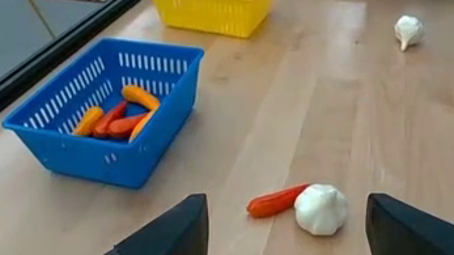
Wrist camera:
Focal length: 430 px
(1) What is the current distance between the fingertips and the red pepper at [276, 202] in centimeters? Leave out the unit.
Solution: 20.9
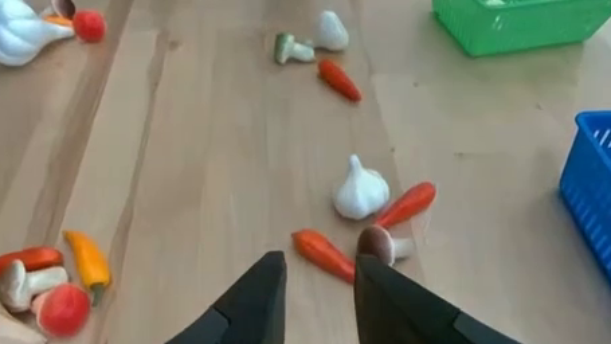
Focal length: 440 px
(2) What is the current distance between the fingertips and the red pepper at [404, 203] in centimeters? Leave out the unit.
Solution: 19.3
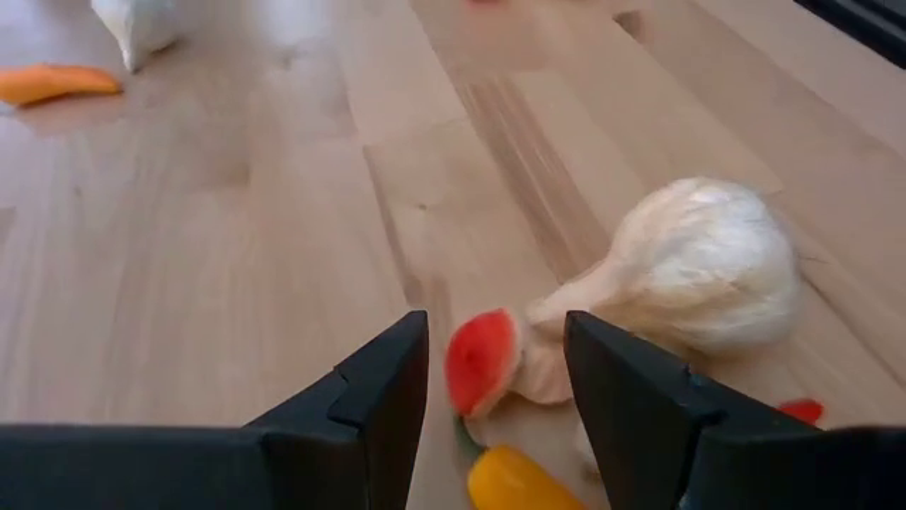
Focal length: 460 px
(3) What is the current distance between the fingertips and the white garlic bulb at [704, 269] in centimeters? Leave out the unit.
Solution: 4.9
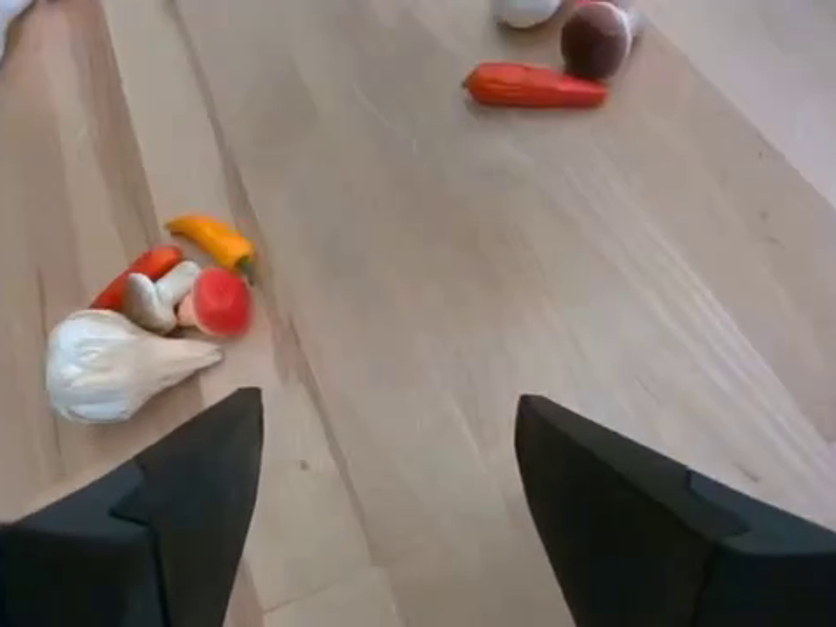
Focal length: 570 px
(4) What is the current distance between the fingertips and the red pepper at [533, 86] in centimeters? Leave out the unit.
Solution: 17.6
